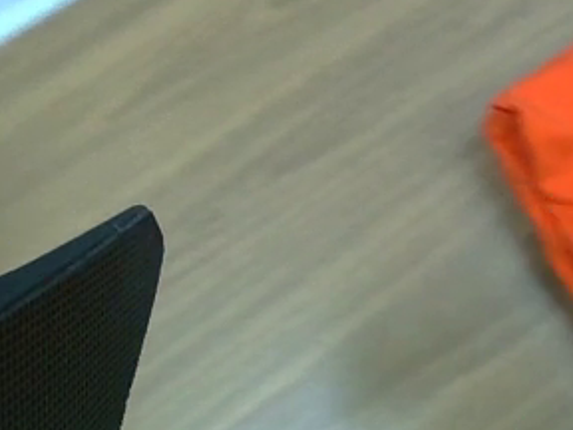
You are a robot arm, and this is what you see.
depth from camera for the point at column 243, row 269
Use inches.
14.6 in

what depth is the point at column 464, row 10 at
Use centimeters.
37.2 cm

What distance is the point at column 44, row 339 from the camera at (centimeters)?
11.0 cm

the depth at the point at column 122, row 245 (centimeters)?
13.7 cm

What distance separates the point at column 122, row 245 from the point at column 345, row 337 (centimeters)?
23.1 cm

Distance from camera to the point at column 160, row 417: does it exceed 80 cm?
no

